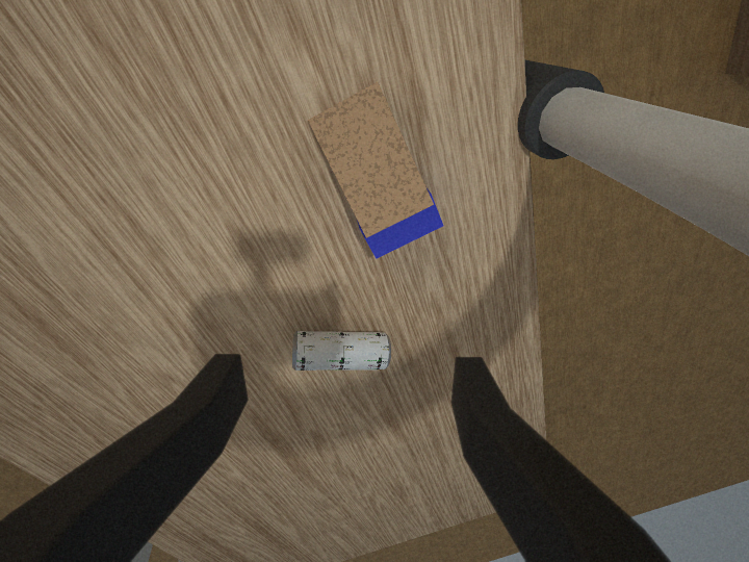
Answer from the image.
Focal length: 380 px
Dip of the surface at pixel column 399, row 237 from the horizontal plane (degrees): 0
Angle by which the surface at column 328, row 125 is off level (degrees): 26
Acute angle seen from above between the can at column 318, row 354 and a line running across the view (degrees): 9
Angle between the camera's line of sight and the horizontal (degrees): 54
